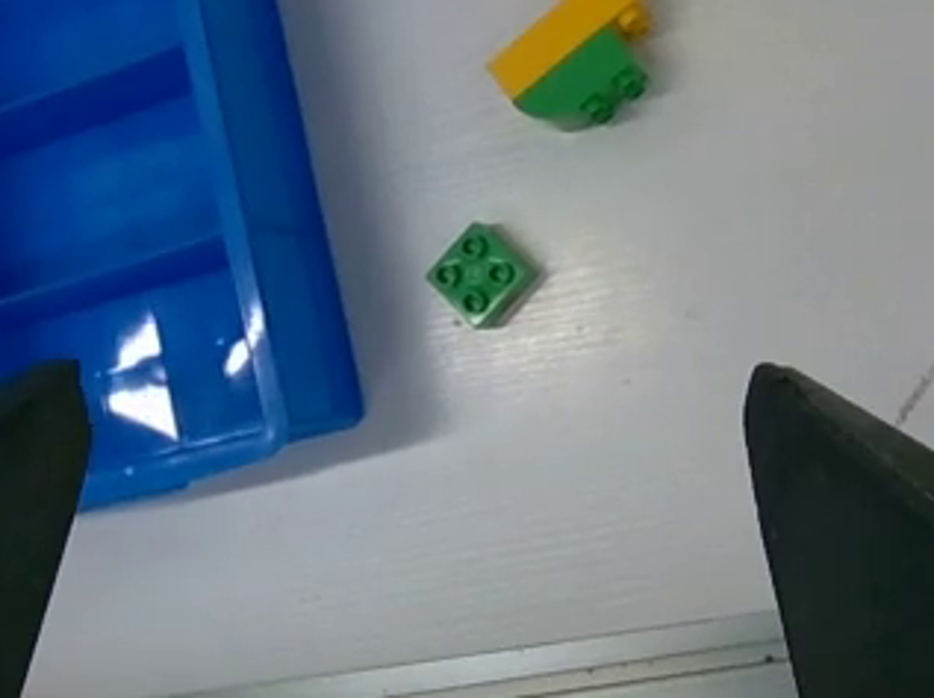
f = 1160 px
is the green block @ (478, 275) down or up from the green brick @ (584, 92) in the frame down
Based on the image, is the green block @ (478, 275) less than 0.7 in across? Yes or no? no
